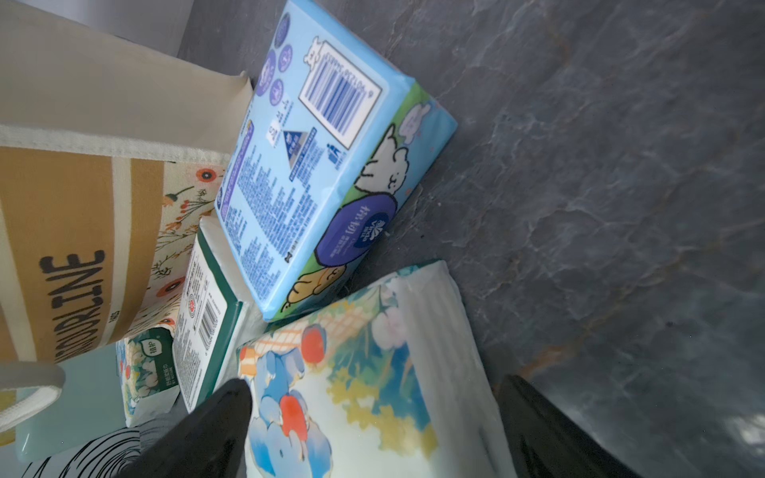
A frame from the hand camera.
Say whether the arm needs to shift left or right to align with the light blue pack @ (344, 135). It's left for the light blue pack @ (344, 135).
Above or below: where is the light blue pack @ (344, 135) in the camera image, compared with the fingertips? In the camera image, the light blue pack @ (344, 135) is above the fingertips.
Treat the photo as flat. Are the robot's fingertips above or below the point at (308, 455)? In the photo, the robot's fingertips are above the point at (308, 455).
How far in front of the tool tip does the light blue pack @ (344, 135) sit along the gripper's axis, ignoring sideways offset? About 1.9 in.
